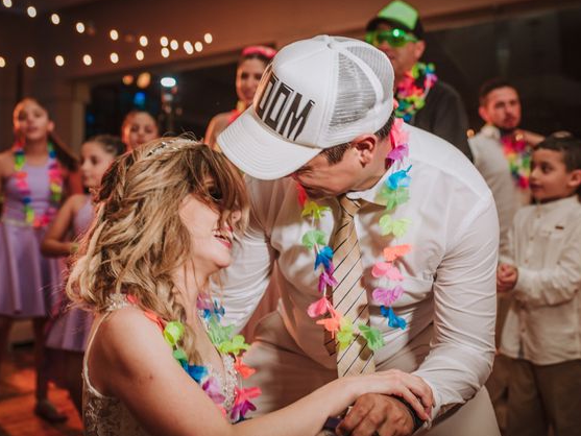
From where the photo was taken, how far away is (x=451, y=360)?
150 cm

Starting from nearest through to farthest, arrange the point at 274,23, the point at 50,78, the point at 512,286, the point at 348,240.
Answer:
the point at 348,240 < the point at 512,286 < the point at 274,23 < the point at 50,78

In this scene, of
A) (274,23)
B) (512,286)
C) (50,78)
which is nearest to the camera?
(512,286)

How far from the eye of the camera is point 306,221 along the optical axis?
1659mm

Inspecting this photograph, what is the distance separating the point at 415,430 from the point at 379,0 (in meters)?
3.93

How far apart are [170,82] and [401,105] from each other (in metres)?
2.61

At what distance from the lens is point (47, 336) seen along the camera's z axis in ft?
11.1

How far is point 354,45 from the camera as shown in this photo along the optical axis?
1.49 m

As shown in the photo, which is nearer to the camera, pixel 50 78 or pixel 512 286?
pixel 512 286

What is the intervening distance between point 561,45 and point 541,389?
272cm

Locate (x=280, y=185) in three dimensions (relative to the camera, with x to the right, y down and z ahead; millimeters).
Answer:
(-26, -82, 1743)

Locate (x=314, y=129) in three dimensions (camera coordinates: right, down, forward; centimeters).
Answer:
(5, -18, 142)

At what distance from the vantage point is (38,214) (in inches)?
146

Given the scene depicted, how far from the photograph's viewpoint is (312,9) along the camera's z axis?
5.09m

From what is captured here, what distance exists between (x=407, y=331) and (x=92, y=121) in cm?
583

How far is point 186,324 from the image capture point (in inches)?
52.6

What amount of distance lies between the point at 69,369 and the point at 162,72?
3583mm

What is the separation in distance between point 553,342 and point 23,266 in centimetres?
258

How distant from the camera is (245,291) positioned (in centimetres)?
175

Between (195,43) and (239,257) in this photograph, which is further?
(195,43)

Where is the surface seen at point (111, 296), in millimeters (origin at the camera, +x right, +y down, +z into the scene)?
(-326, 143, 1276)

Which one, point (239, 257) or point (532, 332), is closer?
point (239, 257)

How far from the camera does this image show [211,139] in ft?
10.7
